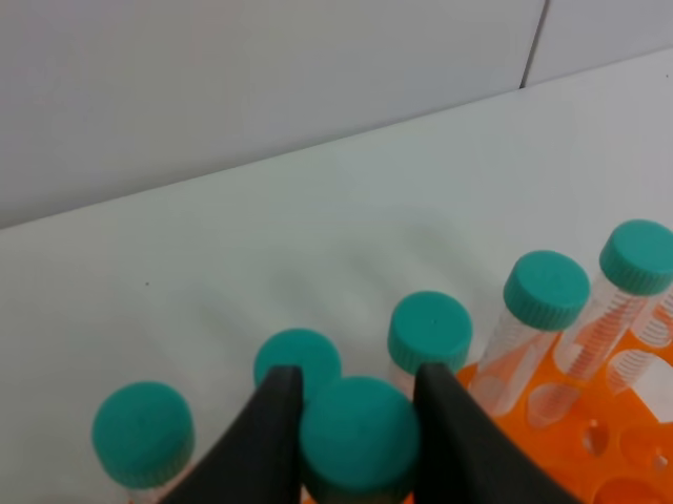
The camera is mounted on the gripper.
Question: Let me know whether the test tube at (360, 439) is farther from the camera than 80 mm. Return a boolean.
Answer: true

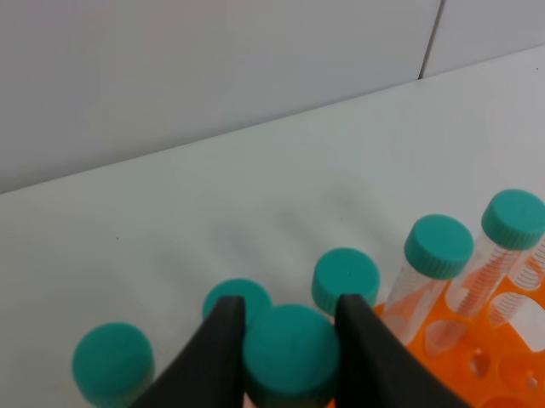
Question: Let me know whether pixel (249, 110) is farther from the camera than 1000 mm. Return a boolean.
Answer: false

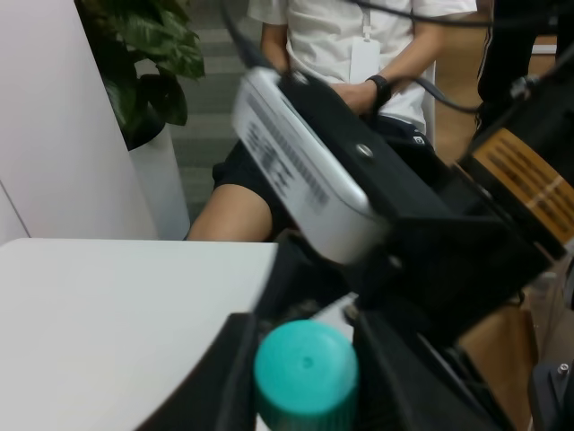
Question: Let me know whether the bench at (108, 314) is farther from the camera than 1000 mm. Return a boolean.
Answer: false

